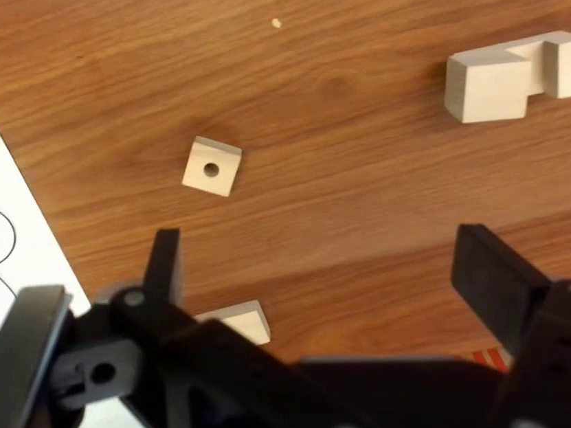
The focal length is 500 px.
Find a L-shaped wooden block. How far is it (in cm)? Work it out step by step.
Location: (504, 72)
Edge pixels: (511, 41), (526, 109)
Size in pixels = √((526 − 511)² + (109 − 41)²) = 70 px
Physical size ≈ 3.7 cm
Distance = focal length × physical size / size in pixels = 500 × 3.7 / 70 = 26.4 cm
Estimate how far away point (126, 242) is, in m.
0.349
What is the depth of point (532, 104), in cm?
29.2
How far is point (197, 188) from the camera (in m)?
0.329
